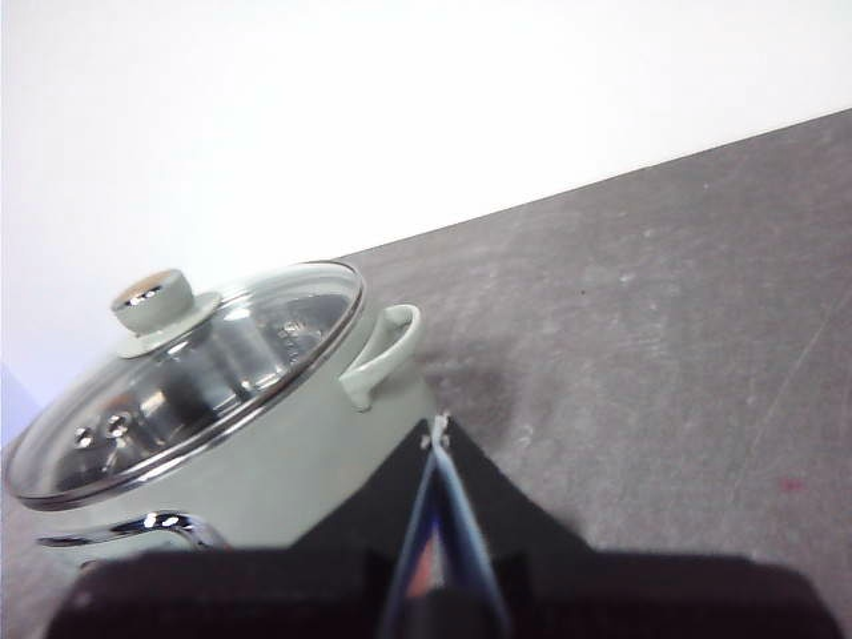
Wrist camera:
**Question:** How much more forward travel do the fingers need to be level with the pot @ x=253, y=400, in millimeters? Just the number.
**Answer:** 145

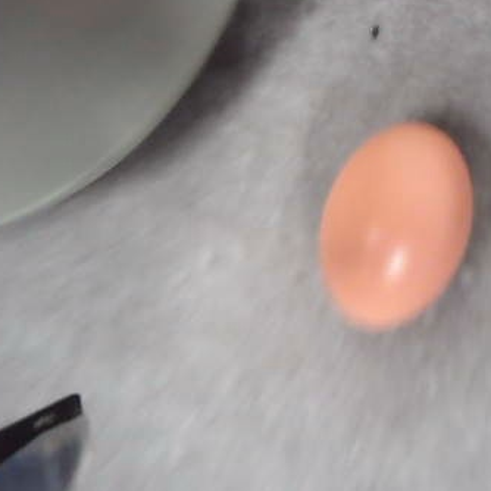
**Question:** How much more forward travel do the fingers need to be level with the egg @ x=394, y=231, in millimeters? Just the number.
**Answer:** 62

